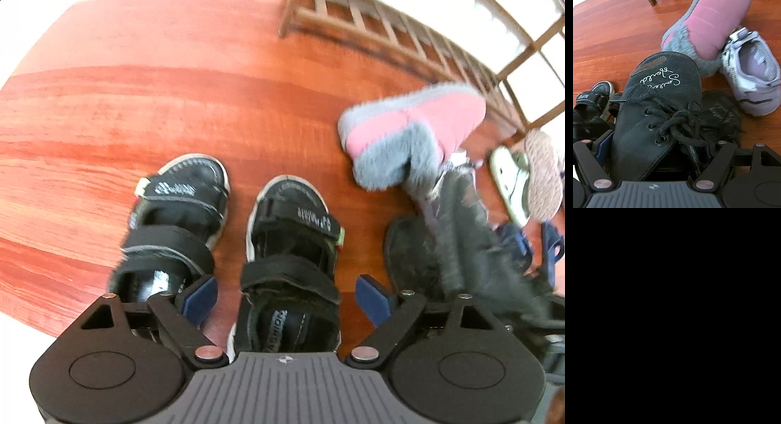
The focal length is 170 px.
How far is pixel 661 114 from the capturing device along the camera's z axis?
11.1 cm

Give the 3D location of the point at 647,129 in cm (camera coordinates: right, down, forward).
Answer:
(-1.8, 1.6, 10.5)

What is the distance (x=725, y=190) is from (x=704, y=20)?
0.227m

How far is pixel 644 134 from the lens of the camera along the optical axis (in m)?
0.103

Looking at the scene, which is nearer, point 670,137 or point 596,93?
point 670,137

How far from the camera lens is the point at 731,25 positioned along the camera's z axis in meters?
0.226

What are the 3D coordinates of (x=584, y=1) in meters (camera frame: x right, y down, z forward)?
(-0.445, -0.504, 0.661)

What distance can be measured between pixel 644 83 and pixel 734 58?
0.521 ft

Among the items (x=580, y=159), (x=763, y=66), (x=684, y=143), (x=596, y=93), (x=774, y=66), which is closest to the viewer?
(x=580, y=159)

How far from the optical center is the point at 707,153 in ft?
0.316

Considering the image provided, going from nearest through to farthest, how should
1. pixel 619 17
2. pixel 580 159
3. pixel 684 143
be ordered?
pixel 580 159 < pixel 684 143 < pixel 619 17

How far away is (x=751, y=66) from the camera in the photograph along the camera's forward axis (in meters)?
0.271

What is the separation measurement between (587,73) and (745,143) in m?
0.420

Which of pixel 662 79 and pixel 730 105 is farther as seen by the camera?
pixel 730 105

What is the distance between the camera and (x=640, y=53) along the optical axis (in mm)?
391

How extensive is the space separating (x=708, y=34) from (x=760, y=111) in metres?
0.139

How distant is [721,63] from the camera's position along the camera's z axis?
10.80 inches

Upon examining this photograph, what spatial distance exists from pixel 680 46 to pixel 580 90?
0.323 m

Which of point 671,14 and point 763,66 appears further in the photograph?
point 671,14

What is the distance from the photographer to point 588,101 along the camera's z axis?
12.28 inches

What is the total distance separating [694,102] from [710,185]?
8.0 cm

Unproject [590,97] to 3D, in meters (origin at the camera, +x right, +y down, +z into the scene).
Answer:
(-0.171, -0.010, 0.314)

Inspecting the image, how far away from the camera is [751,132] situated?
10.22 inches
